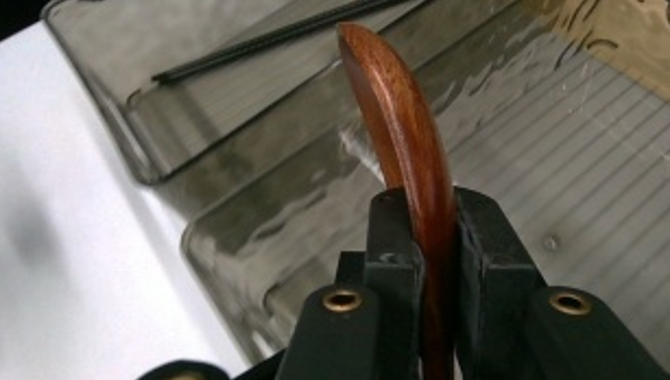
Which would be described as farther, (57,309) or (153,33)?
(153,33)

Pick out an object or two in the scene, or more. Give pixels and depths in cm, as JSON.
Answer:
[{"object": "wooden utensil", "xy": [407, 134], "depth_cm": 8.7}]

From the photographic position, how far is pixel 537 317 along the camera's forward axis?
2.49 inches

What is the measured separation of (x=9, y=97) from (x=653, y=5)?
0.435 m

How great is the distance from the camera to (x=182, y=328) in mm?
247

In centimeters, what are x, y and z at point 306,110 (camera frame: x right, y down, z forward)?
(-1.2, -3.5, 21.1)

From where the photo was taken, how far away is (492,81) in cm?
25.2

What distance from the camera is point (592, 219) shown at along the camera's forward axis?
0.728 ft

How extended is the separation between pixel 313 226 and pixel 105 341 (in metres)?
0.120

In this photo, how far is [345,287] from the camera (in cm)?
7.2

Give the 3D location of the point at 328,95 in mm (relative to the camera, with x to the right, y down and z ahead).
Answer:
(-2, -42, 212)

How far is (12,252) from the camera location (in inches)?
11.79

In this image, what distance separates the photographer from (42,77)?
14.99 inches

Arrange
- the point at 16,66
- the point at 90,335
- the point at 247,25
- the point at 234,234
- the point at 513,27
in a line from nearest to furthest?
the point at 234,234
the point at 513,27
the point at 90,335
the point at 247,25
the point at 16,66

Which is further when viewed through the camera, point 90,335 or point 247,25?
point 247,25

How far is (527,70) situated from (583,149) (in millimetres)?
55

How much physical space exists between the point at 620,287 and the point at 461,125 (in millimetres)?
114

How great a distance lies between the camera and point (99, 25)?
300 mm
